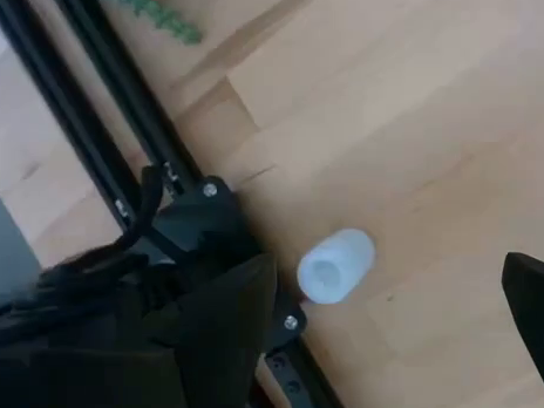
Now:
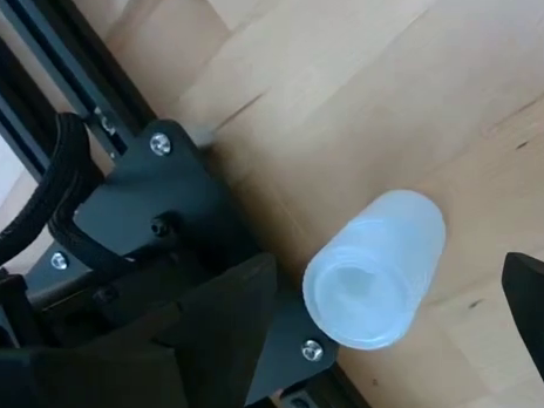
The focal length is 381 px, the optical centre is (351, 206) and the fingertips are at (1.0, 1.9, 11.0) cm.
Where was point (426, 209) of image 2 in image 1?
[364, 239]
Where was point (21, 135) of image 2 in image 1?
[101, 173]
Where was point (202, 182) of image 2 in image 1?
[233, 215]
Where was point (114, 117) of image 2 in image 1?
[178, 171]
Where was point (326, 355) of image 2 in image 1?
[299, 326]
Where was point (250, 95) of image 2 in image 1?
[266, 165]
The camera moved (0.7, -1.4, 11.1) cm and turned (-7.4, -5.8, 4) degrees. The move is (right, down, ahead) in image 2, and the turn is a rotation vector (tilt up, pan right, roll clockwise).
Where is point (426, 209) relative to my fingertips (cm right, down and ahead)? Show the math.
Match in image 1: (364, 239)
Lens distortion: small
With the camera's turn undone = (364, 239) rotated by (7.4, 5.8, -4) degrees = (403, 187)
Parallax in x = 403 − 426 = -23 px
Pixels from centre = 403 − 351 = 52 px
Depth = (focal length × move right − pixels from centre × move ahead) ÷ parallax = (381 × 0.7 − 52 × 11.1) ÷ (-23) = (266.7 − 577.2) ÷ (-23) = -310.5 ÷ (-23) = 13.5 cm
Right of the camera = (x − centre x) × depth ÷ focal length = (426 − 351) × 13.5 ÷ 381 = 2.7 cm
Down from the camera = (y − centre y) × depth ÷ focal length = (209 − 206) × 13.5 ÷ 381 = 0.1 cm
From the fingertips = (right, down, depth) − fingertips = (2.7, 0.1, 13.5) − (1.0, 1.9, 11.0) = (1.7, -1.8, 2.5) cm
Would the fingertips close on that exact spot? no
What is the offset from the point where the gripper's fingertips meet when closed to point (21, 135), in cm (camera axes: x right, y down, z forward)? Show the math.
Match in image 1: (101, 173)
Lens distortion: small
With the camera's turn undone = (101, 173) rotated by (7.4, 5.8, -4) degrees = (146, 142)
Parallax in x = 146 − 21 = 125 px
Pixels from centre = 146 − 351 = -205 px
Depth = (focal length × move right − pixels from centre × move ahead) ÷ parallax = (381 × 0.7 − (-205) × 11.1) ÷ 125 = (266.7 − (-2275.5)) ÷ 125 = 2542.2 ÷ 125 = 20.3 cm
Right of the camera ≈ -17.8 cm
Down from the camera ≈ -3.9 cm
From the fingertips = (right, down, depth) − fingertips = (-17.8, -3.9, 20.3) − (1.0, 1.9, 11.0) = (-18.8, -5.8, 9.3) cm
Would the fingertips close on that exact spot? no
